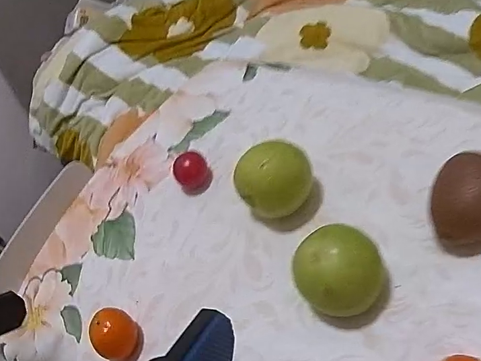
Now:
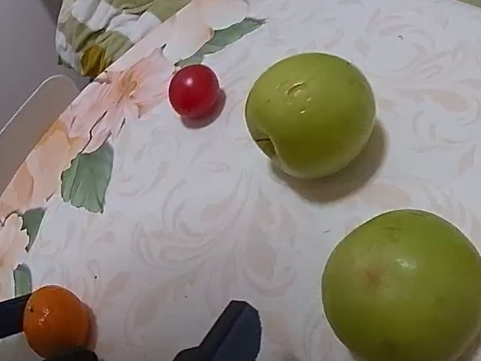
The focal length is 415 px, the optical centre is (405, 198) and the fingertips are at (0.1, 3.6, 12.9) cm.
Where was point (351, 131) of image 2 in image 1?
[300, 185]
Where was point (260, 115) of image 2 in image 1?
[244, 182]
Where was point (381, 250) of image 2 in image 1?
[319, 242]
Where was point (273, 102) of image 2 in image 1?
[251, 173]
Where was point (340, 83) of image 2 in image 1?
[290, 157]
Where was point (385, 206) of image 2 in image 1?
[322, 224]
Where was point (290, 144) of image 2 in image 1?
[264, 197]
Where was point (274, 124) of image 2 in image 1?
[253, 186]
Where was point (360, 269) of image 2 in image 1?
[309, 254]
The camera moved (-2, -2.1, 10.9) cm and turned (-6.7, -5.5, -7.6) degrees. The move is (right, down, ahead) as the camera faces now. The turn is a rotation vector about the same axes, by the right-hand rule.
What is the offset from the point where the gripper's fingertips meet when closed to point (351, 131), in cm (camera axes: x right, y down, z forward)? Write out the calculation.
Match in image 1: (300, 185)
Lens distortion: small
With the camera's turn undone = (300, 185) rotated by (6.7, 5.5, 7.6) degrees = (346, 126)
Parallax in x = 346 - 351 = -5 px, too small to triangulate
Estimated depth ≈ 15.9 cm
Right of the camera = (x - centre x) * depth / focal length = (351 - 405) * 15.9 / 415 = -2.1 cm
Down from the camera = (y - centre y) * depth / focal length = (131 - 198) * 15.9 / 415 = -2.6 cm
From the fingertips = (right, down, depth) - fingertips = (-2.1, -2.6, 15.9) - (0.1, 3.6, 12.9) = (-2.2, -6.2, 3.0) cm
Is that point where the fingertips would close? no
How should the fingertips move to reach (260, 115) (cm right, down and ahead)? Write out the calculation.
Match in image 1: (244, 182)
Lens distortion: too large to triangulate
Estimated depth ≈ 15.6 cm
Right of the camera ≈ -5.8 cm
Down from the camera ≈ -3.3 cm
From the fingertips = (right, down, depth) - fingertips = (-5.8, -3.3, 15.6) - (0.1, 3.6, 12.9) = (-5.9, -6.9, 2.7) cm
Is that point where the fingertips would close? no
